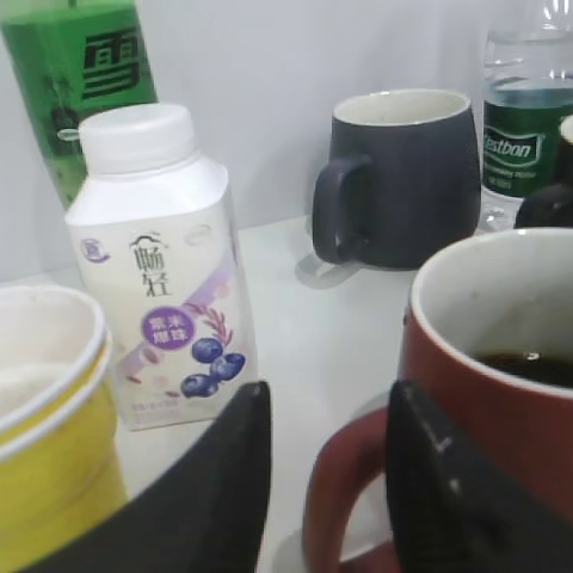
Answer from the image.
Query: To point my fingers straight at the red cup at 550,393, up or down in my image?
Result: Up
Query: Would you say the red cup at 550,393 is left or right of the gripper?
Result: Right
